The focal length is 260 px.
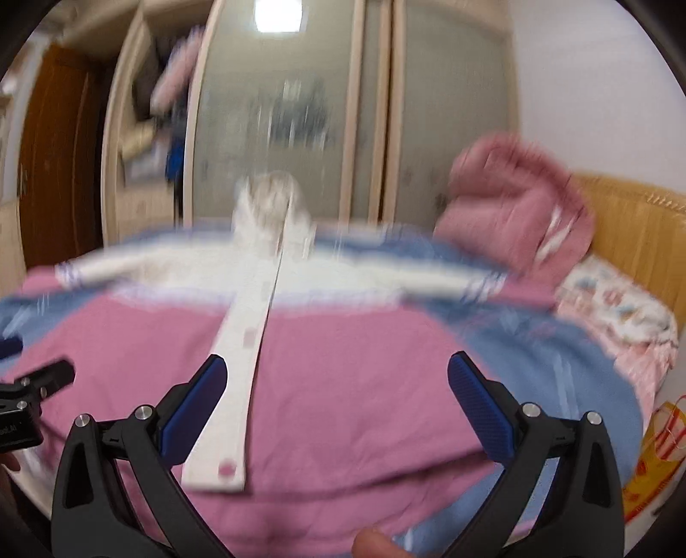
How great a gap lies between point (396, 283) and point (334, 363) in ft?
0.910

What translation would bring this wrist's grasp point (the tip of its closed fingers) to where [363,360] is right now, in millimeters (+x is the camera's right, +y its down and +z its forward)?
(26, 52, 157)

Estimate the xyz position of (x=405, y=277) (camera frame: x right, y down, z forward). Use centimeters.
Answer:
(14.0, -0.7, 54.8)

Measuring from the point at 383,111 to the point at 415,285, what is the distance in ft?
3.454

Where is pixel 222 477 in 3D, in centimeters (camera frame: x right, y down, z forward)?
(-8.6, 14.4, 14.1)

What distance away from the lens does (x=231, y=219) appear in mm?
1200

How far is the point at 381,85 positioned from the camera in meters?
1.063

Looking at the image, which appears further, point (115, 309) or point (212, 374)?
point (115, 309)

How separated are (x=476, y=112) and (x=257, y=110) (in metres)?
1.176

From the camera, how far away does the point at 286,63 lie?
945 millimetres

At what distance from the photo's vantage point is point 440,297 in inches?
19.34

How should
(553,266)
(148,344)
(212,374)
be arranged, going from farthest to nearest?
(553,266)
(148,344)
(212,374)

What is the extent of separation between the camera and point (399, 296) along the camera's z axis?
470 millimetres

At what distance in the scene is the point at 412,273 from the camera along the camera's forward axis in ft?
1.880

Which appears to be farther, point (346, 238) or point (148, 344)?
point (346, 238)

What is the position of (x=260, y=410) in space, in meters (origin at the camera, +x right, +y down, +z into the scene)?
(-0.071, 0.115, 0.208)

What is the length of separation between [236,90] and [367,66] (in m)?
0.668

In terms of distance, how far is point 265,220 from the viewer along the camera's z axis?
0.826 meters

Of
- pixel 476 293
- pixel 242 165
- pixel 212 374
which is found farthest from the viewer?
pixel 242 165

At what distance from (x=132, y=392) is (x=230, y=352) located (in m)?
0.127

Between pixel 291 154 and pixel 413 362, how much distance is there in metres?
1.134

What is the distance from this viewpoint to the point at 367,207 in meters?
1.295

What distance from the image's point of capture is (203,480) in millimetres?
133

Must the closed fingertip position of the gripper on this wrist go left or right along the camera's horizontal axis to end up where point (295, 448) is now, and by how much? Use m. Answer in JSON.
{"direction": "left", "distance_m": 0.036}

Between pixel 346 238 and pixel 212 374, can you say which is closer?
pixel 212 374

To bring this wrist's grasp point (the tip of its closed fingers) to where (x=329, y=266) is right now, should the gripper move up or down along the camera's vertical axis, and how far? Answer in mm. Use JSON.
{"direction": "up", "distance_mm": 69}

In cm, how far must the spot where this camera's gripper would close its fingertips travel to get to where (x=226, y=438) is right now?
14.0
